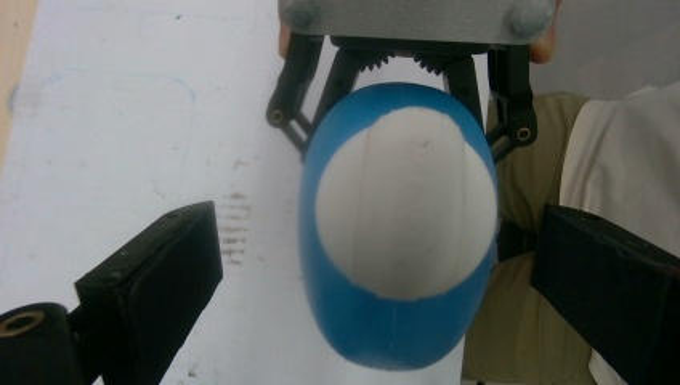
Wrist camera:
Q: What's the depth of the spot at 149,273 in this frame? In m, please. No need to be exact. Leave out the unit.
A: 0.07
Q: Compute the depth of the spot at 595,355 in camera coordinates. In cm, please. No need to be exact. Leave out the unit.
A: 40
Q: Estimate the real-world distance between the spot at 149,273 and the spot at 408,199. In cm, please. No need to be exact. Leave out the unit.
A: 5
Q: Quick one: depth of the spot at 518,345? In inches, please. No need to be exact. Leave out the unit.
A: 17
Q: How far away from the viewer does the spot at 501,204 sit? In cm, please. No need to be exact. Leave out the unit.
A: 50
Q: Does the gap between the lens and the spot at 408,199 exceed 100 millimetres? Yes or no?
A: no
